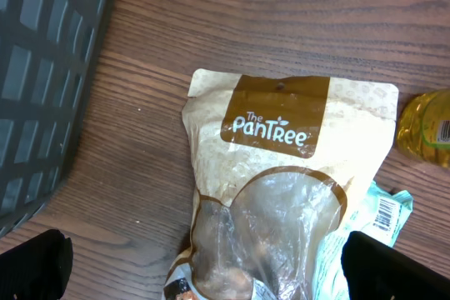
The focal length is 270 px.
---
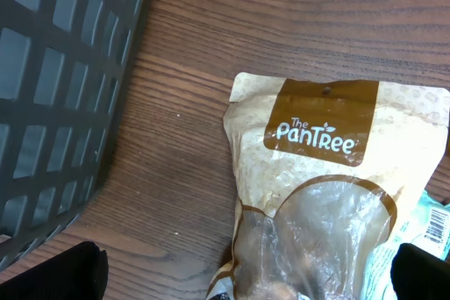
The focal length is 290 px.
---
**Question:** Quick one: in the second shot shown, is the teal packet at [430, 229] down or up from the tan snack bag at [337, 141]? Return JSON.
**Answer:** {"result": "down"}

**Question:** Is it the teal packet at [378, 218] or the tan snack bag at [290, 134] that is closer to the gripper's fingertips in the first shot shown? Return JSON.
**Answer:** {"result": "tan snack bag"}

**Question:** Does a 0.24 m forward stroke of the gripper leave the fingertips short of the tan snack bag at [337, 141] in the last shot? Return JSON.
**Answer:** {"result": false}

